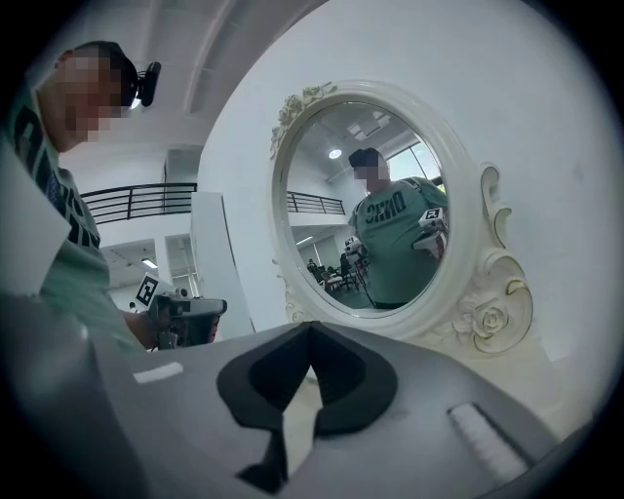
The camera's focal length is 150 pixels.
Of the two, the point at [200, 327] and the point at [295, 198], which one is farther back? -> the point at [295, 198]
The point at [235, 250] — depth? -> 99.6 cm
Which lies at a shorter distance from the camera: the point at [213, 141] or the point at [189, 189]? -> the point at [213, 141]
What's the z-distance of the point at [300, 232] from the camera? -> 46.3 cm
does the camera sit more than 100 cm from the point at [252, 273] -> no
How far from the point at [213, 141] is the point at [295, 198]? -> 186.8 cm
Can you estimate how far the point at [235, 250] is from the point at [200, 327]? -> 86.9 cm
